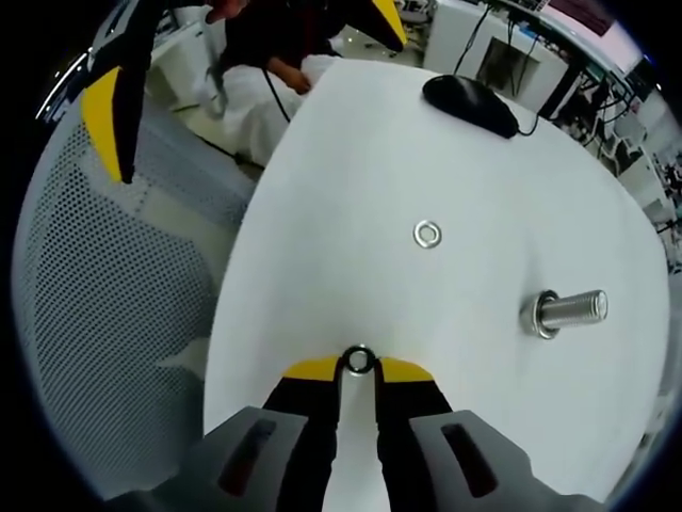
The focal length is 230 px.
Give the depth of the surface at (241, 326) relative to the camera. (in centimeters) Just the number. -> 13.2
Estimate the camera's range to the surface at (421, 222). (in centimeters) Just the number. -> 14.7
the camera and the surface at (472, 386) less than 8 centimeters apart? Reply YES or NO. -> NO
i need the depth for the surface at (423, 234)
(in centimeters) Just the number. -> 14.5
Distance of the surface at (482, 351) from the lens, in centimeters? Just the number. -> 12.2
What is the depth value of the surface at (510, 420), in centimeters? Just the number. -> 10.5
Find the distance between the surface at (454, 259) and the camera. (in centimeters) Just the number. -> 14.0
